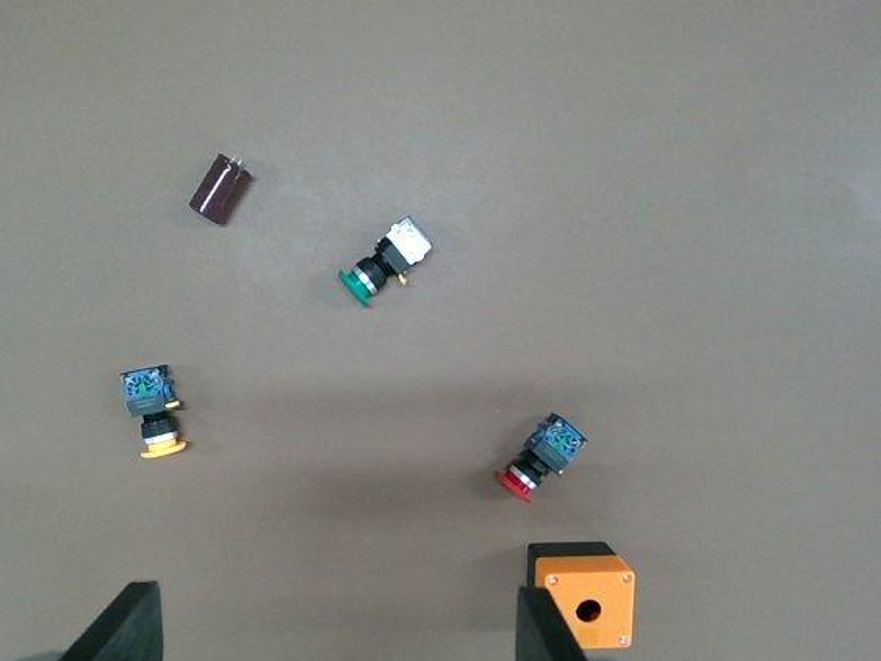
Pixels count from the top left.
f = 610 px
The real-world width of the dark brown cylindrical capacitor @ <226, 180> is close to 3.1 cm.
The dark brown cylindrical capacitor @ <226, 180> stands 2.5 cm high.
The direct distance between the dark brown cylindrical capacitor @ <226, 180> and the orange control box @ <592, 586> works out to 45.9 cm.
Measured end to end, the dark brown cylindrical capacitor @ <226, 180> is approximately 5.3 cm.
